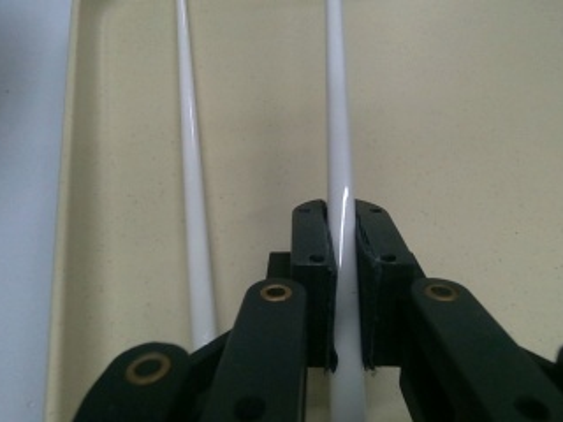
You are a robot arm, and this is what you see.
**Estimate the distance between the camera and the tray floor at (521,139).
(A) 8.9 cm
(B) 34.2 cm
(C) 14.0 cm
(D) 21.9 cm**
(C) 14.0 cm

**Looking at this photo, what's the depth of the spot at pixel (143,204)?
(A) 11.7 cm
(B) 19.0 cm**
(A) 11.7 cm

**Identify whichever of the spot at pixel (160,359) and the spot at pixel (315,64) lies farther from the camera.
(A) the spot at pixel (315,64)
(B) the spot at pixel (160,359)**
(A) the spot at pixel (315,64)

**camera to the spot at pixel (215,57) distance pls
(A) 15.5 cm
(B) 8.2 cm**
(A) 15.5 cm

